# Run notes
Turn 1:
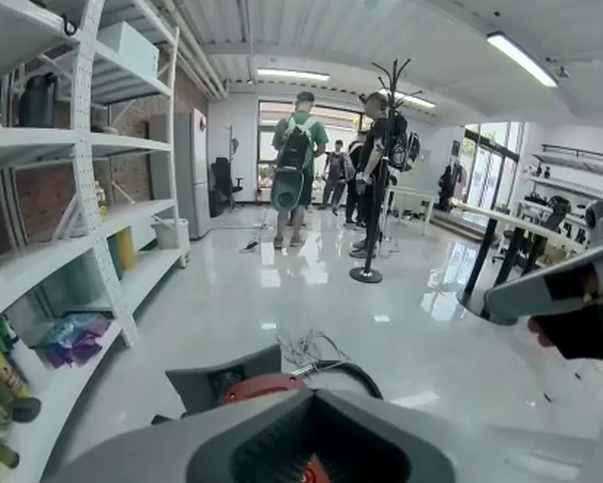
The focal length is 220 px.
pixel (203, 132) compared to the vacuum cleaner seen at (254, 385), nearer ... the vacuum cleaner seen at (254, 385)
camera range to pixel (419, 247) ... 2.9 m
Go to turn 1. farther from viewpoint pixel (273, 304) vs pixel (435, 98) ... pixel (435, 98)
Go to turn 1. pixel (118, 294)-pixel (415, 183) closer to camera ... pixel (118, 294)
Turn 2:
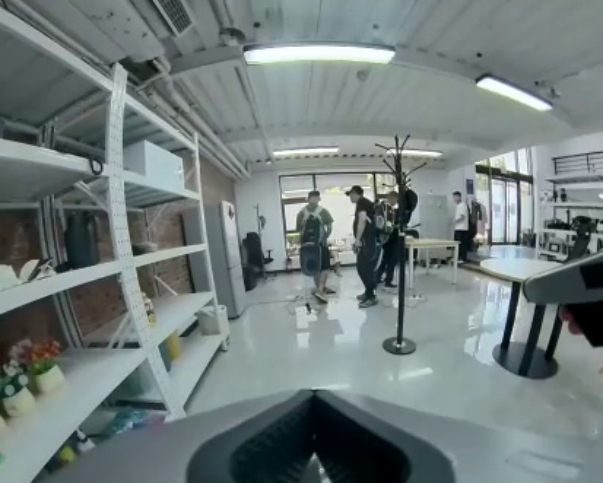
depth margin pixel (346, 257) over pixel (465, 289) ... 2.4 m
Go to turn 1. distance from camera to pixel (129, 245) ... 1.3 m
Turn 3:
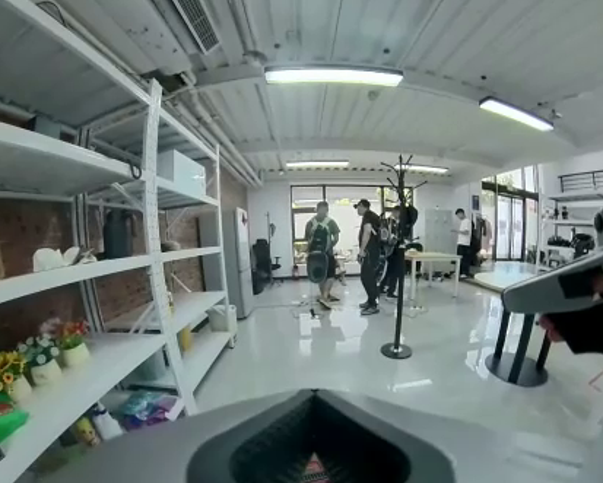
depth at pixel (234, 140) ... 3.9 m
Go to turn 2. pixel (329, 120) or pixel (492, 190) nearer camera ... pixel (329, 120)
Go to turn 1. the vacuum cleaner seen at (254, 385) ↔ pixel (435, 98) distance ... 5.5 m
